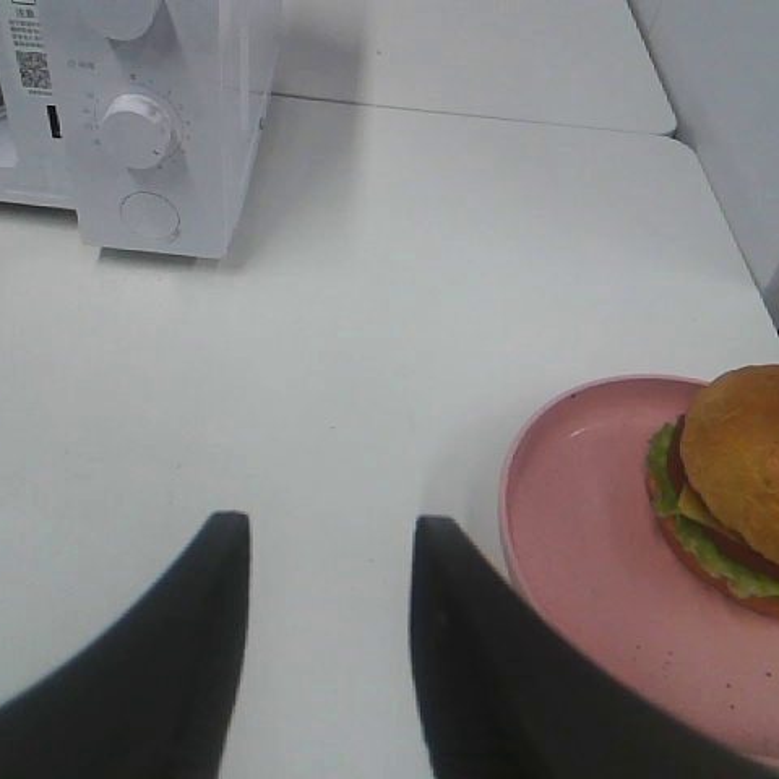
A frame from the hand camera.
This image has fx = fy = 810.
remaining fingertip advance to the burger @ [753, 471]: 16.6cm
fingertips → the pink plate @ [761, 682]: 28.7cm
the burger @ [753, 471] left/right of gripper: Right
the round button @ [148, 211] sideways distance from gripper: Left by 9.6cm
